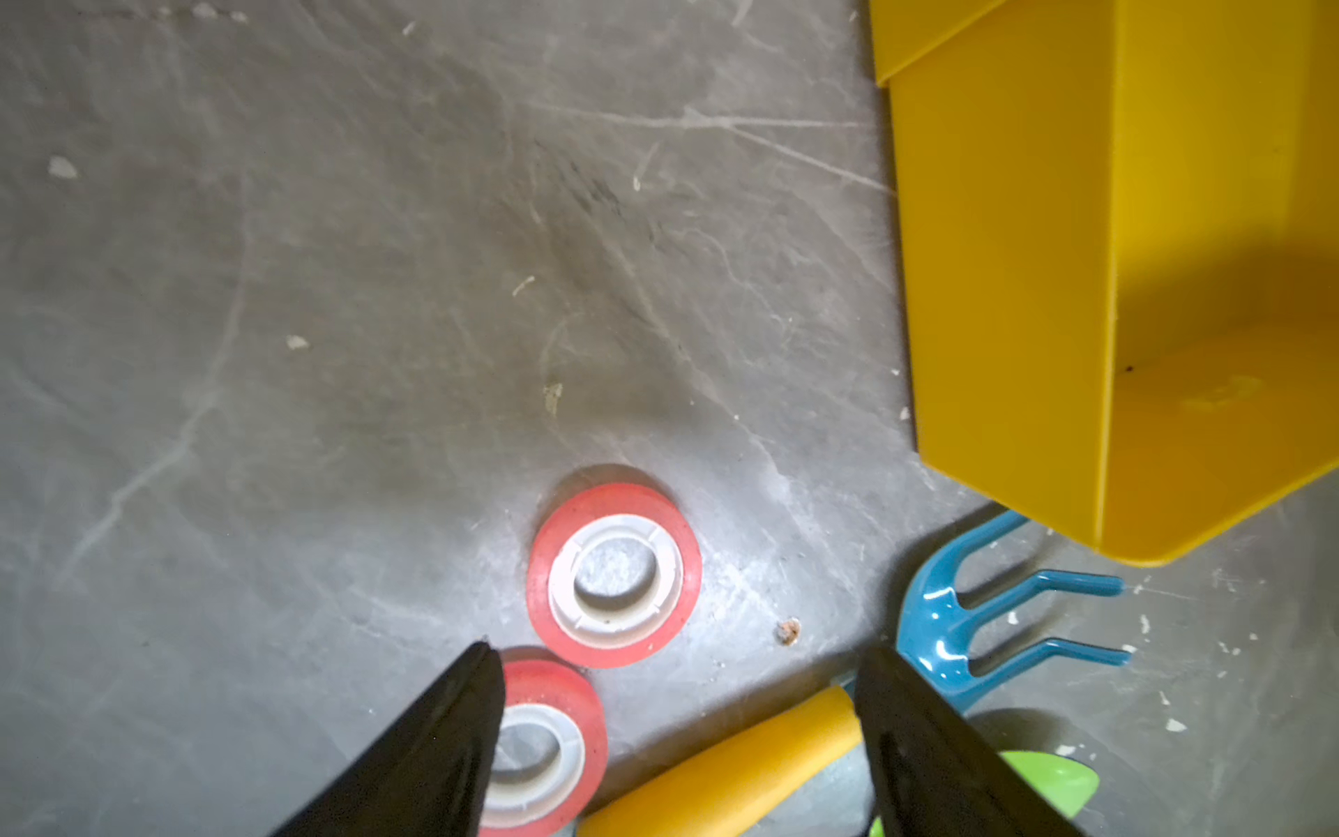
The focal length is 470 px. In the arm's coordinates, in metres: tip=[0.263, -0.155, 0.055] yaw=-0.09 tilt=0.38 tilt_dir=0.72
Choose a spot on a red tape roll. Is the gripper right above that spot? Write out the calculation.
Red tape roll: at (597, 637)
Spot straight below the gripper: (627, 547)
Gap right in the image ≈ -0.011 m
Gap up in the image ≈ -0.026 m
Image right, in the arm's axes = (cos(yaw), sin(yaw)) = (cos(-0.09), sin(-0.09)) = (0.996, -0.090)
Image up, in the arm's axes = (-sin(yaw), cos(yaw)) = (0.090, 0.996)
Move = gap right × image right + gap up × image up = -0.011 × (0.996, -0.090) + (-0.026) × (0.090, 0.996) = (-0.013, -0.025) m
Target = tip + move = (0.263, -0.155) + (-0.013, -0.025) = (0.250, -0.180) m
Length of the move = √((-0.013)² + (-0.025)²) = 0.028 m
Lined up (within 0.02 m)? 0.028 ≥ 0.02, so no
